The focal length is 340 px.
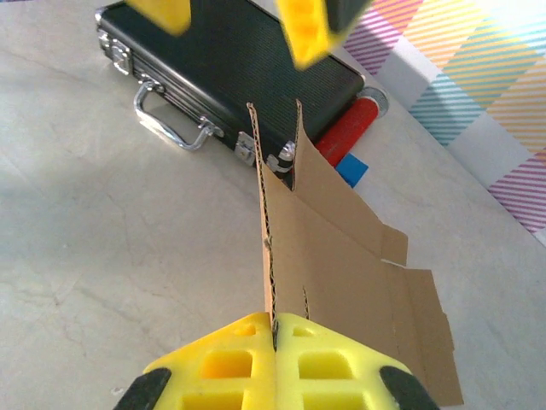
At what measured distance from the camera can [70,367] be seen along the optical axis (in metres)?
0.26

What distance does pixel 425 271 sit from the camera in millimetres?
395

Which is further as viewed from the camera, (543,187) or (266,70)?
(543,187)

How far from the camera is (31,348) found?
0.863 ft

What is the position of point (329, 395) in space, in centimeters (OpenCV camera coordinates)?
(1.1, 3.3, 5.8)

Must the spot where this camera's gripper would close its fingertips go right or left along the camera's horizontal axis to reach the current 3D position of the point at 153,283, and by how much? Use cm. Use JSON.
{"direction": "left", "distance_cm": 11.0}

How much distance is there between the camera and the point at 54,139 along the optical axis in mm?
363

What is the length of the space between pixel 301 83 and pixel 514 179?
0.34m

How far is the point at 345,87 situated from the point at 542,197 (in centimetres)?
31.2

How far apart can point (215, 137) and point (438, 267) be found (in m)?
0.32

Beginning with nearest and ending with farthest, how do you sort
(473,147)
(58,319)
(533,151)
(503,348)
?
(58,319) < (503,348) < (533,151) < (473,147)

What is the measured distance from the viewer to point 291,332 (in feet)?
0.26

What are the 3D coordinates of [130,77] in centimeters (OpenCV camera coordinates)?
(-18.3, -16.9, 43.7)

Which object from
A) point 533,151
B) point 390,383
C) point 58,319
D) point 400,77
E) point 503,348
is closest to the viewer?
point 390,383

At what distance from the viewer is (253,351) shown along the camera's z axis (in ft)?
0.23

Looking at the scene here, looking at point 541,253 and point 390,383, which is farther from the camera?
point 541,253

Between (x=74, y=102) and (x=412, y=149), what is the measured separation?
1.530 ft

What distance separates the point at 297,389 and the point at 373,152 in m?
0.46

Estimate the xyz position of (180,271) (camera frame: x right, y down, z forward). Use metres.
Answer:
(-0.086, 0.063, 0.325)

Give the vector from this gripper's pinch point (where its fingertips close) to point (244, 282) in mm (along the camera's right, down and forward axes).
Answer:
(-26, 41, 243)

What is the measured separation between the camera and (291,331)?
0.08m

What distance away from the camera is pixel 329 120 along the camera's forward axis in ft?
1.33

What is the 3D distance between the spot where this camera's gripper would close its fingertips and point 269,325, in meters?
0.01

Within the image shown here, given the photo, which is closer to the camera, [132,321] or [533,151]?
[132,321]

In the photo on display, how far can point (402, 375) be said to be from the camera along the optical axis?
61 millimetres

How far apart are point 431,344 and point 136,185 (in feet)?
1.15

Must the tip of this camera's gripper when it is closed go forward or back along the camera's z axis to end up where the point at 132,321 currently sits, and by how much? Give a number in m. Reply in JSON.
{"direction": "forward", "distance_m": 0.199}
